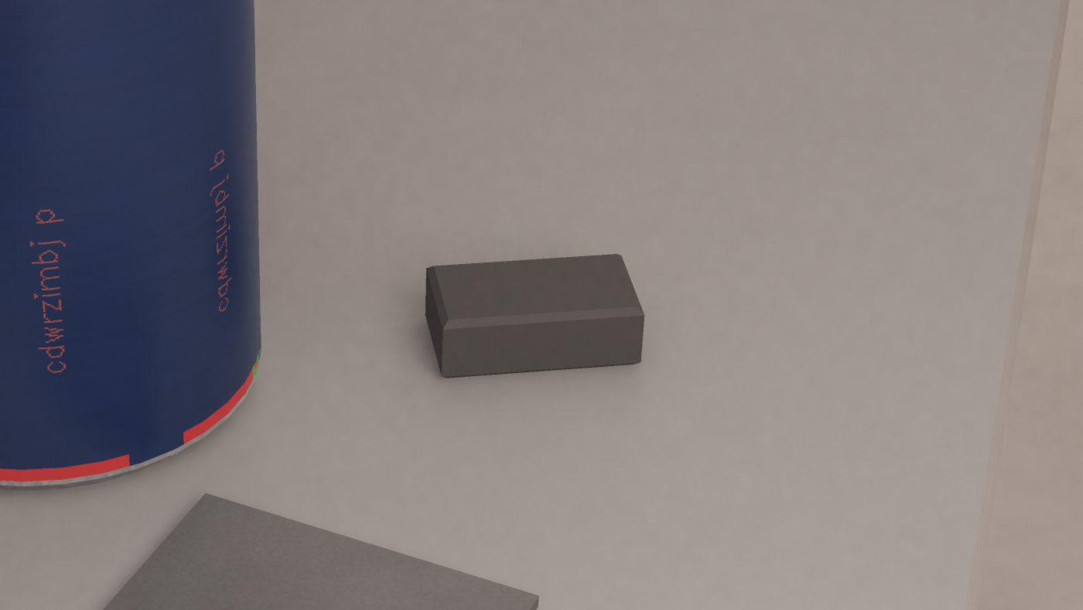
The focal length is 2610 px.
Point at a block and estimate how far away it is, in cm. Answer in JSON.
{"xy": [533, 315], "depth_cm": 45.5}
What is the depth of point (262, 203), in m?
0.51
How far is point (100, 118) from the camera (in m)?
0.39
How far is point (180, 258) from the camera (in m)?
0.41
